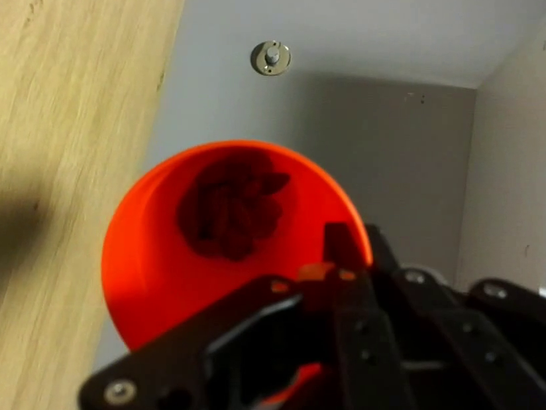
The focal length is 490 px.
Quick one: depth of the cup near (152, 263)? Report lengths in cm. Round it. 19 cm.
Quick one: how much further out is point (420, 162) than point (340, 273)? Report lengths in cm. Round it. 62 cm.
For the log: distance between point (340, 273) and the cup near (152, 263)? Report lengths in cm. Round it. 9 cm.
I want to know how far point (400, 10) is from the camera. Report lengths in cm. Round it. 79 cm.
what's the real distance point (12, 247) to point (420, 162)
Report lengths in cm. Round it. 60 cm.
